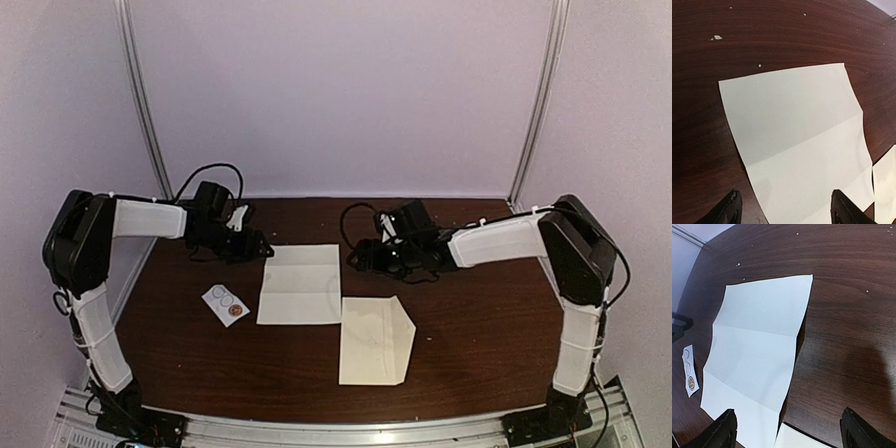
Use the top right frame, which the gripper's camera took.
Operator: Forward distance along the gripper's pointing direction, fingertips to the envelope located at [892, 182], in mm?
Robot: That'd be 132mm.
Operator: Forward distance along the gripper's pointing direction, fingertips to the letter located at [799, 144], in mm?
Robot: That'd be 79mm.
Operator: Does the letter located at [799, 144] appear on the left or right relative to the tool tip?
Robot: Right for the letter located at [799, 144].
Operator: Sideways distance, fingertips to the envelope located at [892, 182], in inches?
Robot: That's 9.6in right.
